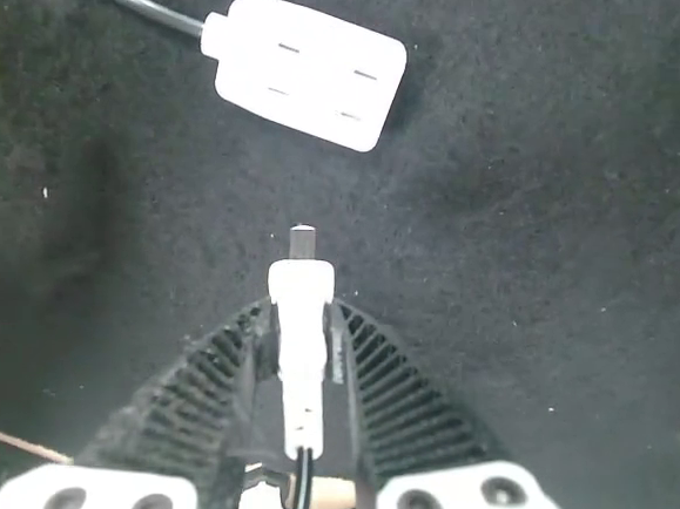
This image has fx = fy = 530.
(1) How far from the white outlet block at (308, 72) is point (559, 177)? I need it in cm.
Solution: about 9 centimetres
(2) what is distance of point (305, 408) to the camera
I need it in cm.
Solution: about 13 centimetres
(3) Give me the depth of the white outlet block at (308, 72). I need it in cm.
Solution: about 14 centimetres
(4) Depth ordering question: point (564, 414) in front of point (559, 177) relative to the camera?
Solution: no
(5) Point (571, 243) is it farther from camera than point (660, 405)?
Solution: no
